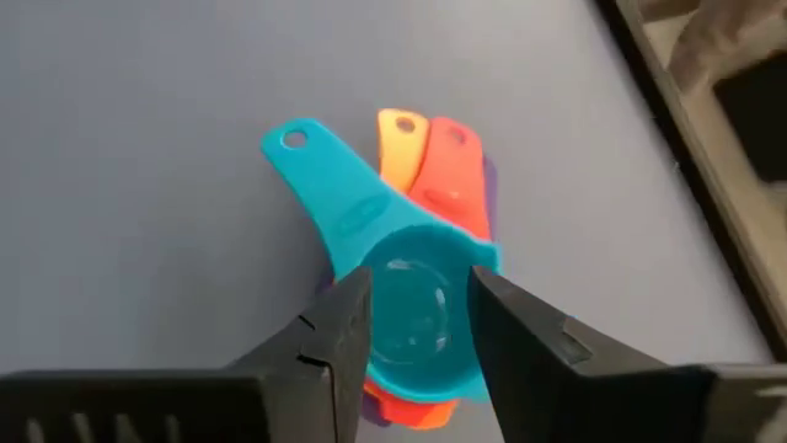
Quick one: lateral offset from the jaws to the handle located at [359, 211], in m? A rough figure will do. left by 0.02 metres
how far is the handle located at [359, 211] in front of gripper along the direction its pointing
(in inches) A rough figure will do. 2 inches
